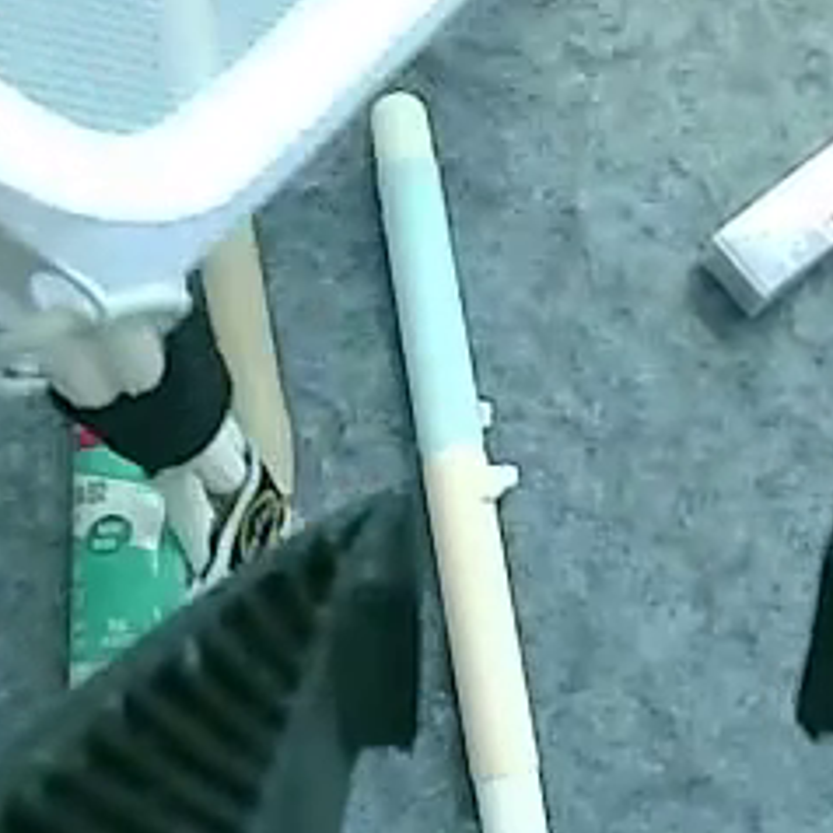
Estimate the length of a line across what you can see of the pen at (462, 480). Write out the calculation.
Real span ≈ 1.6 cm
Endpoints: (425, 486), (515, 472)
Span in pixels = √((515 − 425)² + (486 − 472)²) = 91 px
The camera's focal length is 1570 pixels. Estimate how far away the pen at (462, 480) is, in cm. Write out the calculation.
Distance from the camera = focal length × real span ÷ span in pixels = 1570 × 1.6 ÷ 91 = 27.6 cm
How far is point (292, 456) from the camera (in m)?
0.29
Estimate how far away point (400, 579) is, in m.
0.12
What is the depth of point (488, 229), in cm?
30.5
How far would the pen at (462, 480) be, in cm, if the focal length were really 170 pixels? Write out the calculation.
Distance from the camera = focal length × real span ÷ span in pixels = 170 × 1.6 ÷ 91 = 3.0 cm
